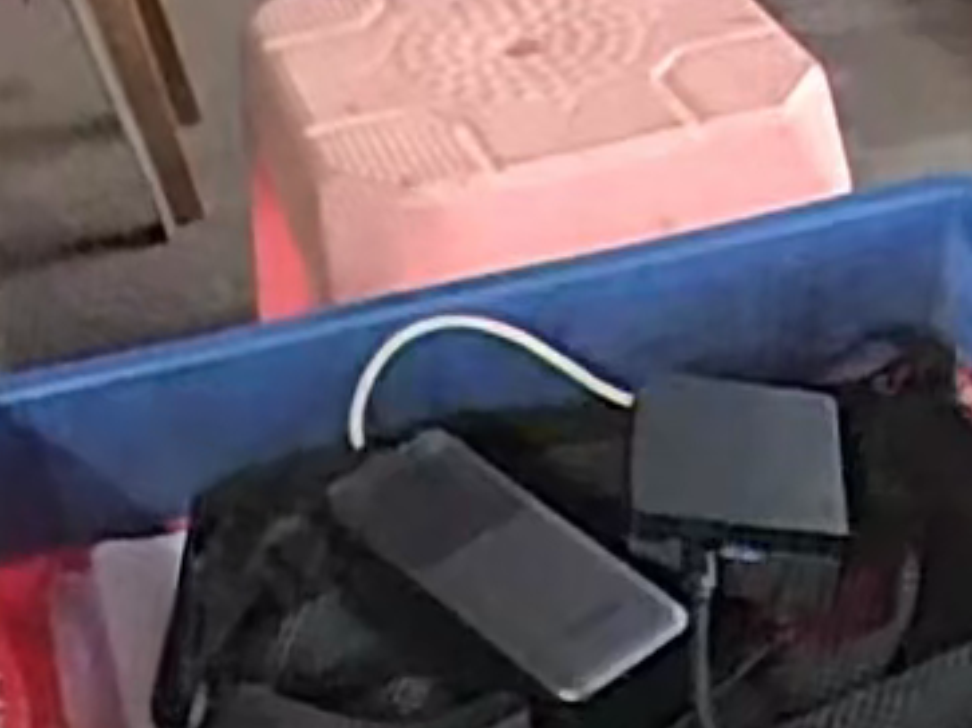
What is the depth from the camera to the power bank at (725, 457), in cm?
61.7
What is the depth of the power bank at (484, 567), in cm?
58.5
